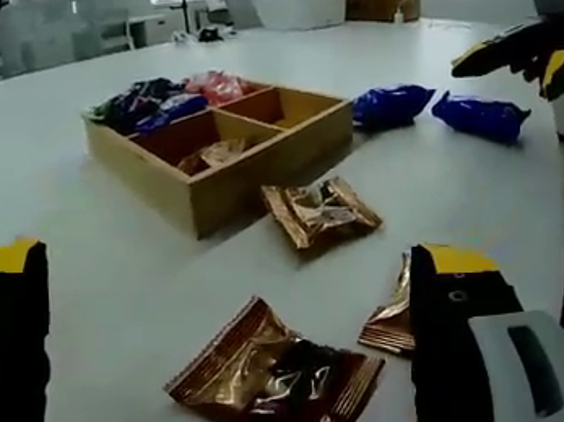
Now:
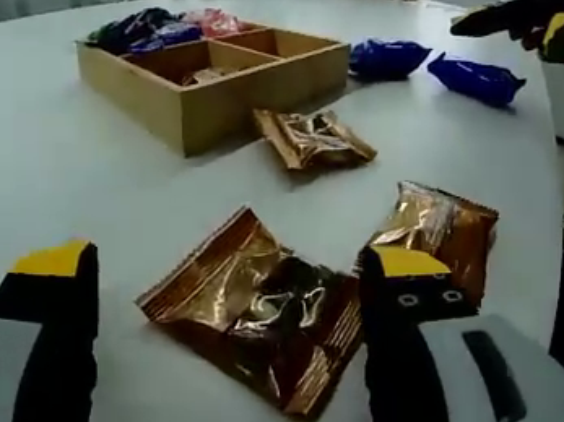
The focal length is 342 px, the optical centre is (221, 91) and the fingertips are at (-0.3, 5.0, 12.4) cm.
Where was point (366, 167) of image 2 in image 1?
[373, 235]
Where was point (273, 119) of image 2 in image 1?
[281, 194]
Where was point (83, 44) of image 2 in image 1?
[90, 121]
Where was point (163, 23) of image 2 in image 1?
[167, 95]
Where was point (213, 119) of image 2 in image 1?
[222, 199]
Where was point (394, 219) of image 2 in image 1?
[396, 293]
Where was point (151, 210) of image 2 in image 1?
[170, 298]
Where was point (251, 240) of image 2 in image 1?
[263, 328]
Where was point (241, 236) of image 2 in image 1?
[253, 325]
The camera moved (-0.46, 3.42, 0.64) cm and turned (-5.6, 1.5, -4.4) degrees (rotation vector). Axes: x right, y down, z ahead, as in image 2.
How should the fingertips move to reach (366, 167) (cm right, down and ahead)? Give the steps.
In image 1: (373, 235)
Lens distortion: too large to triangulate
Depth ~ 20.4 cm
Right of the camera ~ 9.4 cm
Down from the camera ~ 5.0 cm
From the fingertips = (right, down, depth) - fingertips = (9.4, 5.0, 20.4) - (-0.3, 5.0, 12.4) = (9.7, 0.0, 8.0) cm
Is that point where the fingertips would close? no
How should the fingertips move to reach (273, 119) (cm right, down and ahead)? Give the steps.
In image 1: (281, 194)
Lens distortion: too large to triangulate
Depth ~ 23.4 cm
Right of the camera = (x - centre x) * depth / focal length = (273 - 221) * 23.4 / 342 = 3.6 cm
Down from the camera = (y - centre y) * depth / focal length = (119 - 91) * 23.4 / 342 = 1.9 cm
From the fingertips = (right, down, depth) - fingertips = (3.6, 1.9, 23.4) - (-0.3, 5.0, 12.4) = (3.9, -3.1, 11.0) cm
Is that point where the fingertips would close? no
